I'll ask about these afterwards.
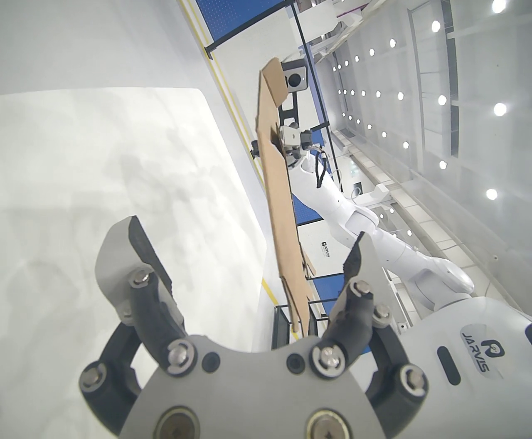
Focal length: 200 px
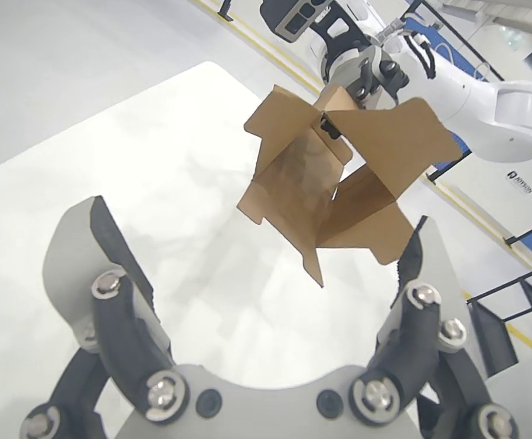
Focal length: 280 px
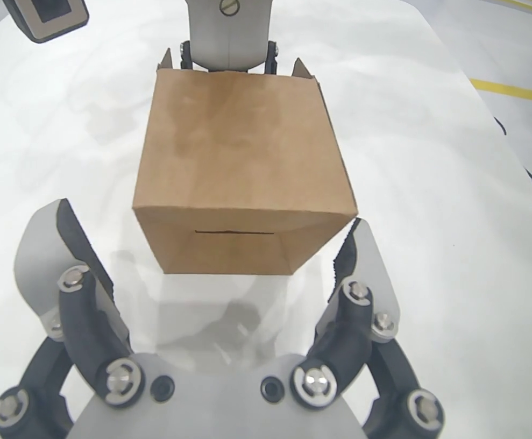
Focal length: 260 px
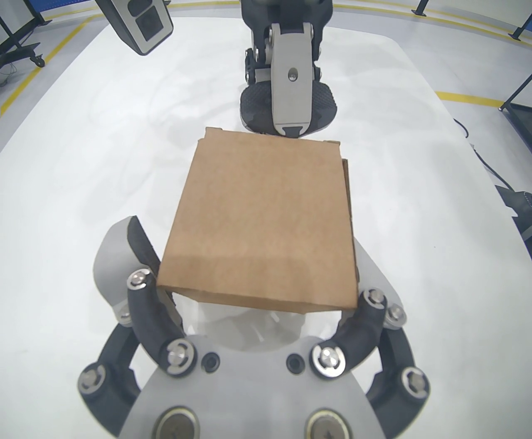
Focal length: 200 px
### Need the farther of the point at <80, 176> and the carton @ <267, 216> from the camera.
the point at <80, 176>

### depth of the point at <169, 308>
0.08 m

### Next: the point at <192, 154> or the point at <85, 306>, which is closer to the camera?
the point at <85, 306>

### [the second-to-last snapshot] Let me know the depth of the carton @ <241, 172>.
0.10 m

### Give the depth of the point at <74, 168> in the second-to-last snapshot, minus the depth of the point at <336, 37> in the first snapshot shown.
-4.40 m

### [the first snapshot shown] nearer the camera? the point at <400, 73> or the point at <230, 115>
the point at <230, 115>

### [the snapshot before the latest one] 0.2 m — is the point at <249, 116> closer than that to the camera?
yes

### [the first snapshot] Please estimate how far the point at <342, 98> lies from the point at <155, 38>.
6.47 m

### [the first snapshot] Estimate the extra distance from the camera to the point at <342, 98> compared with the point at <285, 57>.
3.83 m

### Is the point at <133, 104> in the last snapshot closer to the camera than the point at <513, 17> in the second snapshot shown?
yes

